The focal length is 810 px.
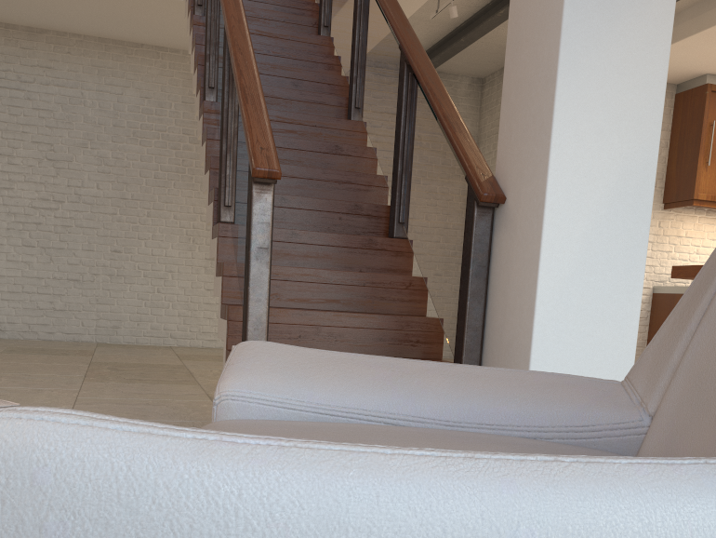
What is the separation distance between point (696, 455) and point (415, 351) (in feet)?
9.11

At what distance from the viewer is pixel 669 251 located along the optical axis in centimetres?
814

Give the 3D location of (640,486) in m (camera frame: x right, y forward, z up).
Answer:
(0.17, 0.46, -0.13)

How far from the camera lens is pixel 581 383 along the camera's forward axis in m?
1.22

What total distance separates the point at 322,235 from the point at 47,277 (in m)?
4.80

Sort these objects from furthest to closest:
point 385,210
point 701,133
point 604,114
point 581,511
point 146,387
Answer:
point 701,133 → point 146,387 → point 385,210 → point 604,114 → point 581,511

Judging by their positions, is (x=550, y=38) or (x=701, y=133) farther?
(x=701, y=133)

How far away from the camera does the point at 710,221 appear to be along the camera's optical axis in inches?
326

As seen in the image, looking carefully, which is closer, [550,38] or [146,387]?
[550,38]

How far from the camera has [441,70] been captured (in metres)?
9.13

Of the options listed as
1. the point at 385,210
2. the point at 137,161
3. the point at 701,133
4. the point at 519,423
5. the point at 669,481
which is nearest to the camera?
the point at 669,481

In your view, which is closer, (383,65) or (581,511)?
(581,511)

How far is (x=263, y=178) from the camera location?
307cm

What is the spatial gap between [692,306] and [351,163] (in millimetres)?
3924

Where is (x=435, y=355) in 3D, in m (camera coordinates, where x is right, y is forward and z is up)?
(0.36, 3.77, -0.40)

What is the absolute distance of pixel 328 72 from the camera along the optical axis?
19.6ft

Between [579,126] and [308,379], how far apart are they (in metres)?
2.08

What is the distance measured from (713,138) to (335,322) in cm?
552

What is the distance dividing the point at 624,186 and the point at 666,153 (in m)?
5.50

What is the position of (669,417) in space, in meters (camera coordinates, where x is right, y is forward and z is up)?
(0.42, 1.06, -0.20)

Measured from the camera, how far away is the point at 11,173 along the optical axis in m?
7.96

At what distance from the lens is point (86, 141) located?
26.7 ft

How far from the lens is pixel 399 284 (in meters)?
3.99
